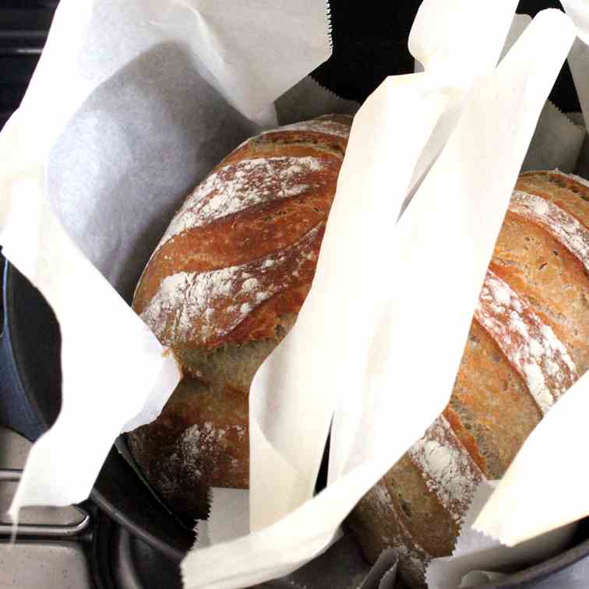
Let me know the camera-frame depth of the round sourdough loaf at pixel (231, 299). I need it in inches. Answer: 25.1
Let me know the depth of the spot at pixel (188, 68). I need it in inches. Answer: 28.2
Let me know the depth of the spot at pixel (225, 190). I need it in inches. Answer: 26.6
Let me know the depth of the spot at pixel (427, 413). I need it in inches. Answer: 21.3
